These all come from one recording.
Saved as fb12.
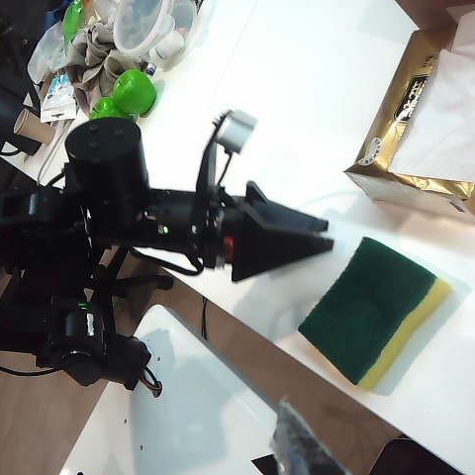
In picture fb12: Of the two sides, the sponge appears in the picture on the right.
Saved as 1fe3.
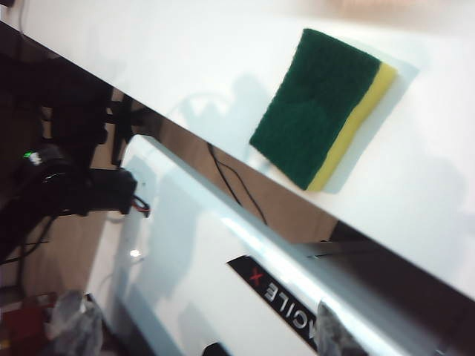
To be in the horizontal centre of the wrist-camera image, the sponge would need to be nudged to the left.
